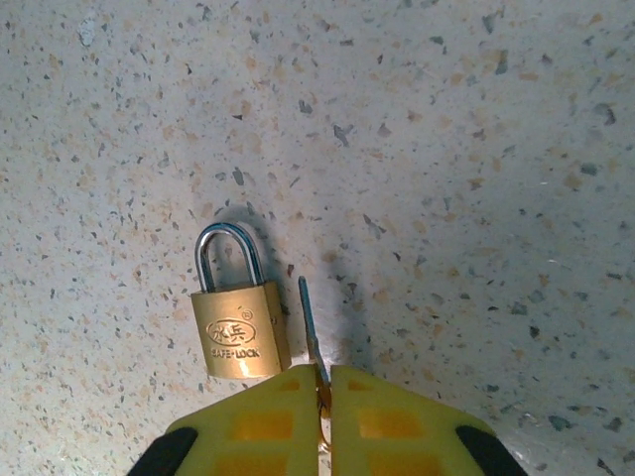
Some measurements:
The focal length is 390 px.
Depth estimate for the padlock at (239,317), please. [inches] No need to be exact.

4 inches

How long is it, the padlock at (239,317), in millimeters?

42 millimeters

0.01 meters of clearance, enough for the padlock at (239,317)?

no

